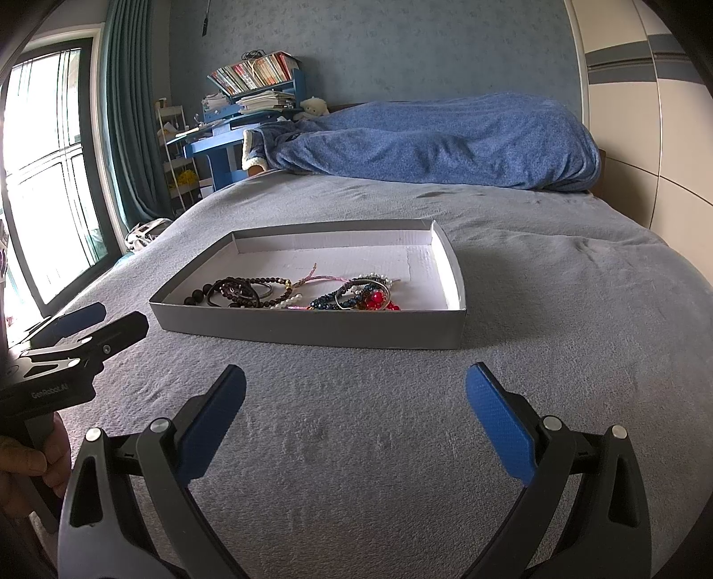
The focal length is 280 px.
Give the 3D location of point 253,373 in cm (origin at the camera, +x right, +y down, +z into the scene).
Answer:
(-7.4, 6.0, 19.0)

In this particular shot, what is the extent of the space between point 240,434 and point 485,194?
0.718m

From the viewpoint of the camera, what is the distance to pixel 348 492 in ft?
0.370

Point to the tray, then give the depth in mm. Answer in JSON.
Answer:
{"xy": [311, 327], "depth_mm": 199}

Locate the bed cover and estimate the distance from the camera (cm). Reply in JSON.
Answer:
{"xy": [556, 311], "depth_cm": 21.3}

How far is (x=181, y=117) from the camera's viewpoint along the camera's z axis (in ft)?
5.148

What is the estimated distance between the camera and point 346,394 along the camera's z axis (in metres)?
0.170

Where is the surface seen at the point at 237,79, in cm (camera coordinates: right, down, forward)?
(-75.4, -138.8, 126.8)

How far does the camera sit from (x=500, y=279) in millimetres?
273

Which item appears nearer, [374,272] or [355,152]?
[374,272]

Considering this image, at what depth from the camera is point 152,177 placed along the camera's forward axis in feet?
4.931

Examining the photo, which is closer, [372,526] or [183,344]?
[372,526]

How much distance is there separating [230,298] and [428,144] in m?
0.861

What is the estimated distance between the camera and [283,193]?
733mm

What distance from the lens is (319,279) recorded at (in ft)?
0.980

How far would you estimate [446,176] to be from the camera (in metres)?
0.823

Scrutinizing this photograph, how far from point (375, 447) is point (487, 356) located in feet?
0.350

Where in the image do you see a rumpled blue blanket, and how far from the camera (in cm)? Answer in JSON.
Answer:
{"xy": [445, 142], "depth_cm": 81.5}

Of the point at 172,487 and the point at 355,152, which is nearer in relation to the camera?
the point at 172,487

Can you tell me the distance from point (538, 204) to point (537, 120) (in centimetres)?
43.8
